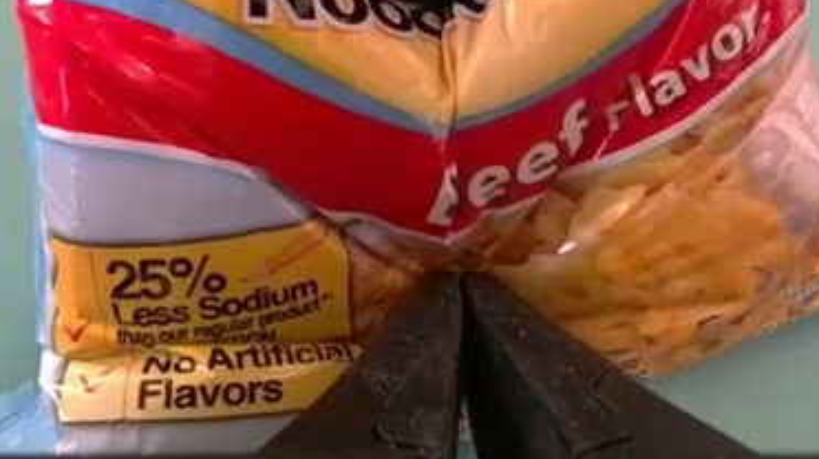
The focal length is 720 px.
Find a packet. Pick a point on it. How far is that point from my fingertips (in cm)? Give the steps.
Where the fingertips would meet: at (461, 306), depth ≈ 11.0 cm
Packet: at (312, 140), depth ≈ 8.8 cm
Forward = object depth − fingertip depth = 8.8 − 11.0 = -2.2 cm
Right of the fingertips ≈ -2.0 cm
Down from the fingertips ≈ -2.4 cm
Distance = √(forward² + right² + down²) = √((-2.2)² + (-2.0)² + (-2.4)²) = 3.8 cm
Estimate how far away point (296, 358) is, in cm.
9.2
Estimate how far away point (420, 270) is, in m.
0.099
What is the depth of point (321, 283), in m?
0.092
